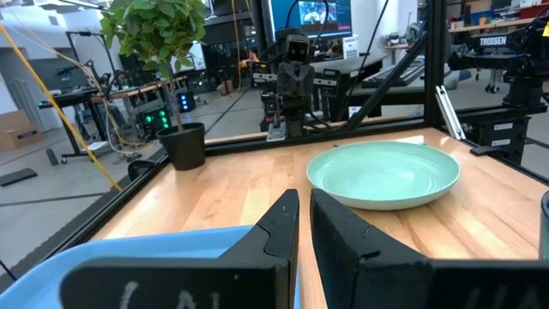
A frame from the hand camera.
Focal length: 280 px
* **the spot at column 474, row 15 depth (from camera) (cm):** 379
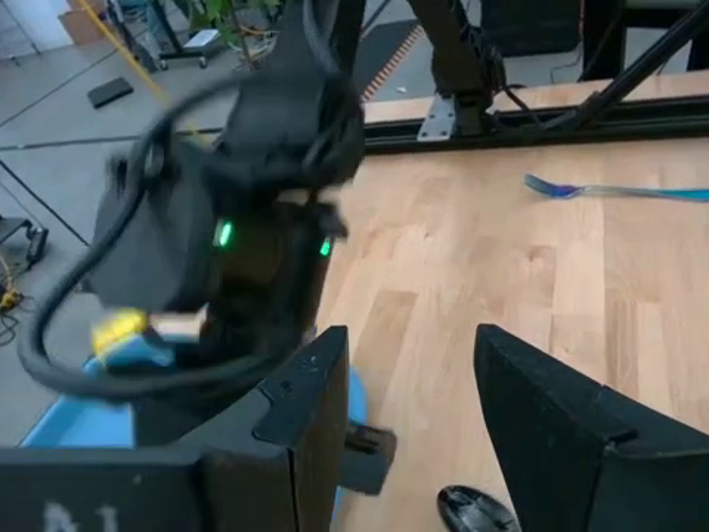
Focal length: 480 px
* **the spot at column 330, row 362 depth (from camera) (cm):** 9
